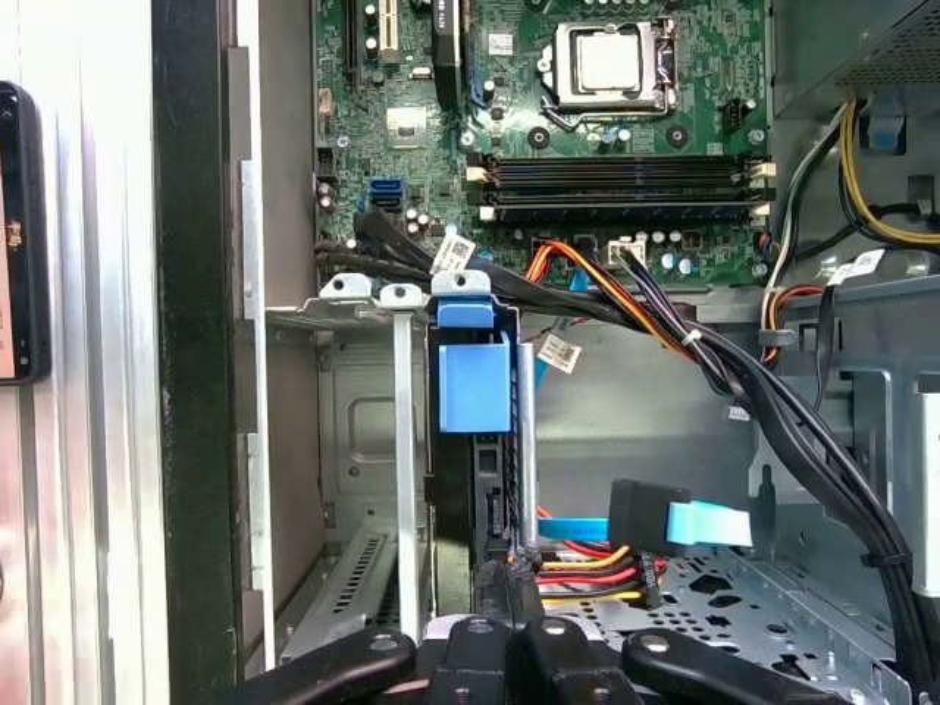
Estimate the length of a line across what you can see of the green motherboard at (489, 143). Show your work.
Real span: about 24.3 cm
Edge pixels: (316, 143), (765, 143)
Span in pixels = 765 - 316 = 449 px
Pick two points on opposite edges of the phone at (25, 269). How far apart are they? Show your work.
Real span: about 16.2 cm
Edge pixels: (25, 93), (25, 384)
Span in pixels = 384 - 93 = 291 px
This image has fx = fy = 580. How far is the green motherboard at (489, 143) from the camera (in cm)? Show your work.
Depth = focal length * real span / span in pixels = 580 * 24.3 / 449 = 31.4 cm
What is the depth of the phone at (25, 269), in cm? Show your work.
Depth = focal length * real span / span in pixels = 580 * 16.2 / 291 = 32.3 cm
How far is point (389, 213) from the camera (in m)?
0.309
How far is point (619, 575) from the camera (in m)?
0.178
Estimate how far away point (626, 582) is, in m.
0.179
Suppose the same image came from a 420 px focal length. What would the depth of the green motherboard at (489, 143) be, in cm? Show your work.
Depth = focal length * real span / span in pixels = 420 * 24.3 / 449 = 22.7 cm
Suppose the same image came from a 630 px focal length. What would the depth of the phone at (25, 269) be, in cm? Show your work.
Depth = focal length * real span / span in pixels = 630 * 16.2 / 291 = 35.1 cm
